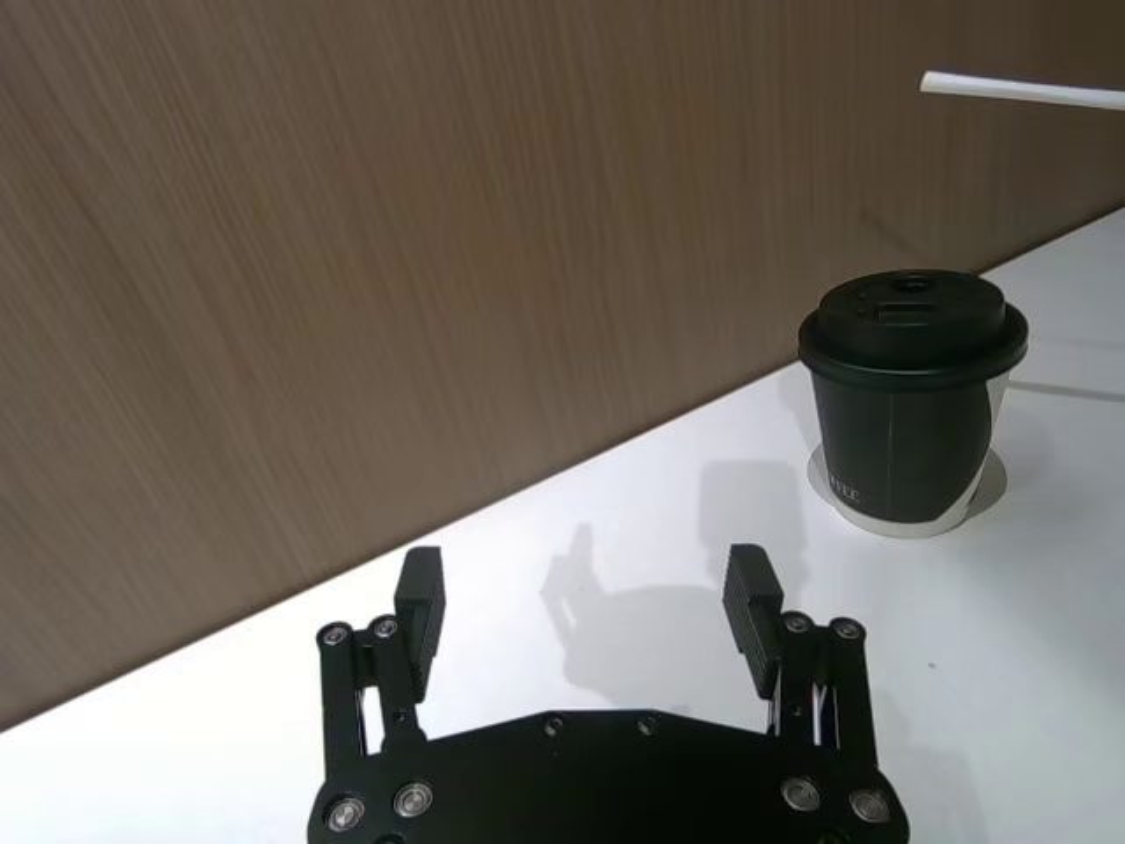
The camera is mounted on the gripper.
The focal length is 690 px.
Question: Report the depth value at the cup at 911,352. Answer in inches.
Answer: It's roughly 10.7 inches from the lens.

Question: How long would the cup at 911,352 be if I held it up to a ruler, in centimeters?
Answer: around 12.0 centimeters

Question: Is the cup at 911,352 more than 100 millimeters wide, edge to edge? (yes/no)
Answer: no

